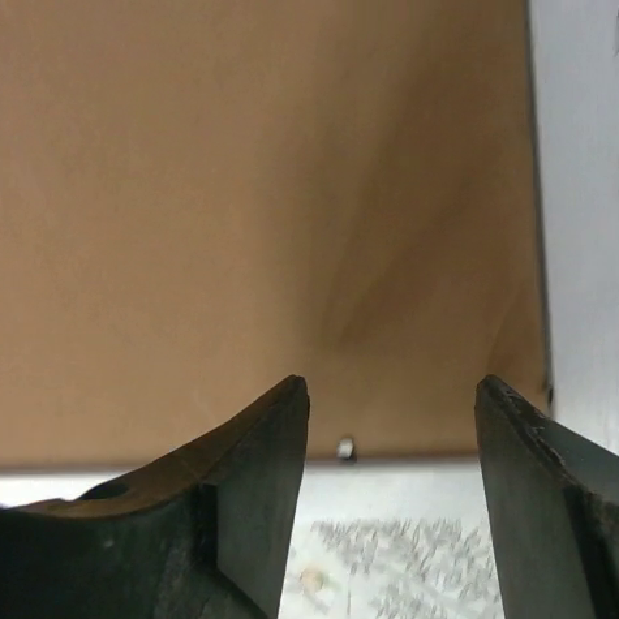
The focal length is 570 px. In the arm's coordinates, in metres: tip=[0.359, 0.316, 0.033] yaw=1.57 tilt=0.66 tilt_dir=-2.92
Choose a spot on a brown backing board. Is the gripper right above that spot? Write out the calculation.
Brown backing board: pixel (187, 198)
Going straight down, the gripper lands at: (397, 374)
Error right in the image: about -0.059 m
Error up in the image: about 0.050 m
Image right, in the arm's axes = (cos(yaw), sin(yaw)) = (cos(1.57), sin(1.57)) = (0.001, 1.000)
Image up, in the arm's axes = (-sin(yaw), cos(yaw)) = (-1.000, 0.001)
Move = error right * image right + error up * image up = -0.059 * (0.001, 1.000) + 0.050 * (-1.000, 0.001) = (-0.050, -0.059) m
New position = tip + move = (0.359, 0.316) + (-0.050, -0.059) = (0.309, 0.257) m
Length of the move = sqrt((-0.050)^2 + (-0.059)^2) = 0.077 m
Lined up (within 0.02 m)? 0.077 >= 0.02, so no
